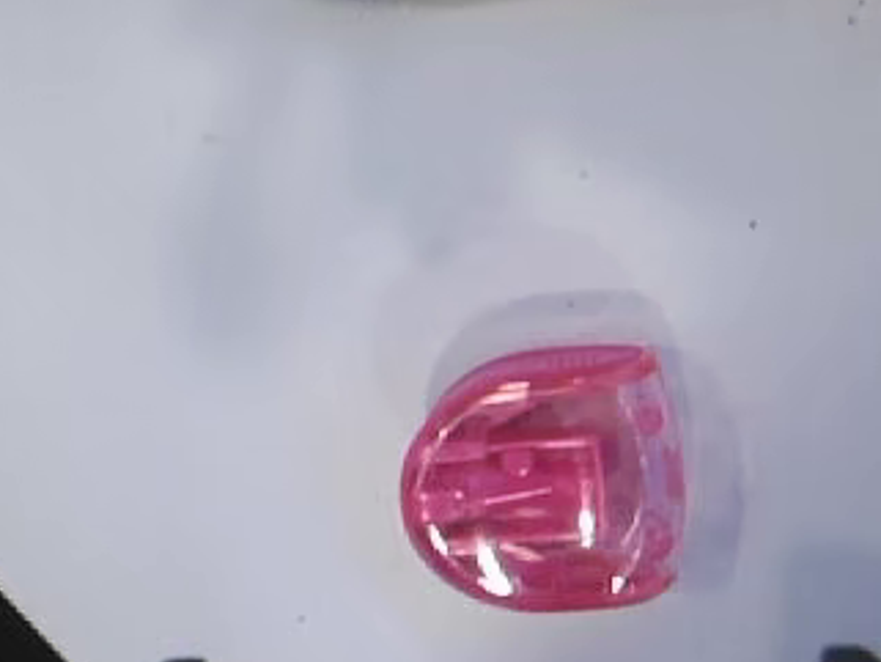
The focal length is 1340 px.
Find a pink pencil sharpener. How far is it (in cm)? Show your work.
Position in the image: (542, 479)
Endpoints: (402, 479), (682, 479)
Apparent size = 682 − 402 = 280 px
Actual size ≈ 4.0 cm
Distance from the camera = focal length × actual size ÷ apparent size = 1340 × 4.0 ÷ 280 = 19.1 cm
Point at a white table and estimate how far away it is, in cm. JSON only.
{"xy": [45, 160], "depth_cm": 20.6}
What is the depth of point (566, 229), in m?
0.199
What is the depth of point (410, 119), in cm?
19.8
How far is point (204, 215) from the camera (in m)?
0.205
